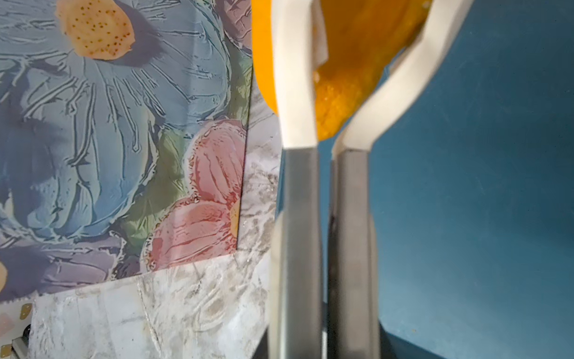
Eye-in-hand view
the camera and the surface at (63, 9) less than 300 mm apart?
yes
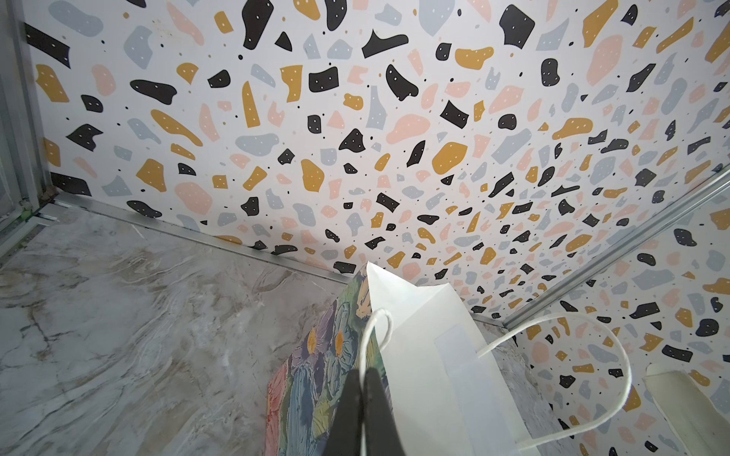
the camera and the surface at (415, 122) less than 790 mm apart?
yes
